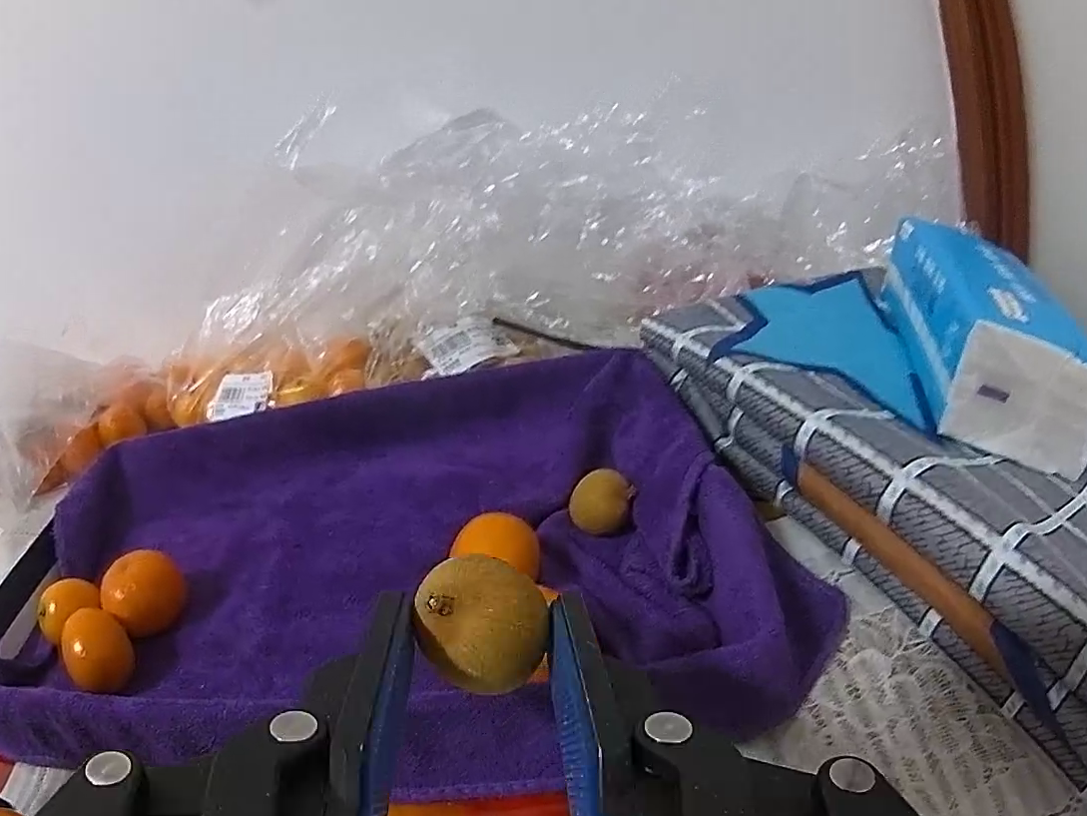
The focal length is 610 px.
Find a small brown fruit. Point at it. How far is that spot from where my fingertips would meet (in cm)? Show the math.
Where the fingertips would meet: pixel (486, 621), depth ≈ 12.9 cm
Small brown fruit: pixel (599, 501), depth ≈ 23.5 cm
Ahead = object depth - fingertip depth = 23.5 - 12.9 = 10.6 cm
Right of the fingertips ≈ 4.5 cm
Down from the fingertips ≈ -1.7 cm
Straight-line distance = sqrt(ahead^2 + right^2 + down^2) = sqrt(10.6^2 + 4.5^2 + (-1.7)^2) = 11.6 cm
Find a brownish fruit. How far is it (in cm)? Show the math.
Location: (477, 610)
Edge pixels: (481, 554), (481, 693)
Apparent size = 693 - 554 = 139 px
Physical size ≈ 2.7 cm
Distance from the camera = focal length * physical size / apparent size = 610 * 2.7 / 139 = 11.8 cm
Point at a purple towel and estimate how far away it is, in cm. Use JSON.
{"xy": [288, 515], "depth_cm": 29.8}
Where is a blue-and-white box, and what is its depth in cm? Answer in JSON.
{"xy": [959, 290], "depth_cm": 19.6}
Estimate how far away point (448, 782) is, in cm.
15.3
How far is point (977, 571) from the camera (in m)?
0.132
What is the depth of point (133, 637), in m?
0.227
